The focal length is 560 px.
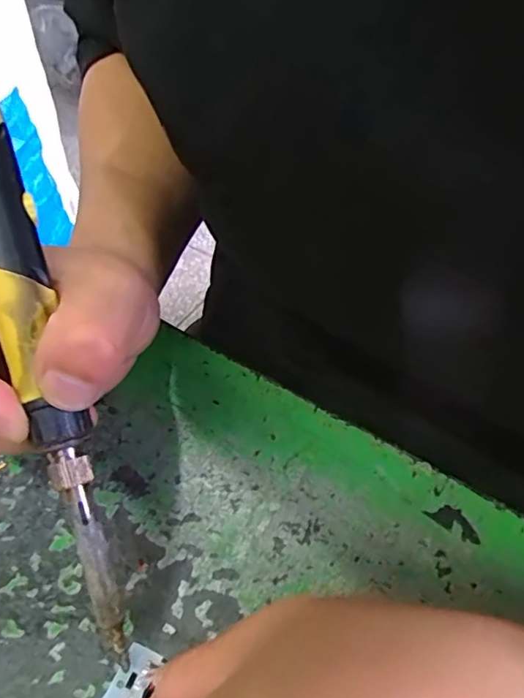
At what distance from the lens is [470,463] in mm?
306

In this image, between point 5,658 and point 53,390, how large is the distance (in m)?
0.092

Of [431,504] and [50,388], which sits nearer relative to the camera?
[50,388]

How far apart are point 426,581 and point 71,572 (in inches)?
4.79

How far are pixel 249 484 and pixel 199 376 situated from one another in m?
0.056

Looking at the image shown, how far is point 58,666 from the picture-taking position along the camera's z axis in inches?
6.55

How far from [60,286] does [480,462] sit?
23.9 centimetres

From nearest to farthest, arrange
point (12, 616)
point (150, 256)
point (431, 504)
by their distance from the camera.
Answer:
1. point (12, 616)
2. point (431, 504)
3. point (150, 256)

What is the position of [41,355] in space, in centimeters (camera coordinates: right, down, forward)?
(-6.1, 0.2, 15.0)

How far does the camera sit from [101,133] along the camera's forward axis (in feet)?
0.952

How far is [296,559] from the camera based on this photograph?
0.191 meters

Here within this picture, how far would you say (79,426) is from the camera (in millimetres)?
159

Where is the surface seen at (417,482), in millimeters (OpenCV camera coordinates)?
(58, 51, 212)

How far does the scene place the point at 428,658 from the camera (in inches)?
3.78

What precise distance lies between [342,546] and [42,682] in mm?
106

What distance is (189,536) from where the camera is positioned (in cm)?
19.6

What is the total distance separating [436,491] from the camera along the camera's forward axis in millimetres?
211

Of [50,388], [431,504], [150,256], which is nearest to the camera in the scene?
[50,388]

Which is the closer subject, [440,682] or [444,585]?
[440,682]

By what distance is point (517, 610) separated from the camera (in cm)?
18.3

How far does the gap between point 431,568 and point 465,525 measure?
0.87 inches

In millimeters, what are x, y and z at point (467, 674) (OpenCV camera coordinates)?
(34, 54, 92)

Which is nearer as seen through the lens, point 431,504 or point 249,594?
point 249,594
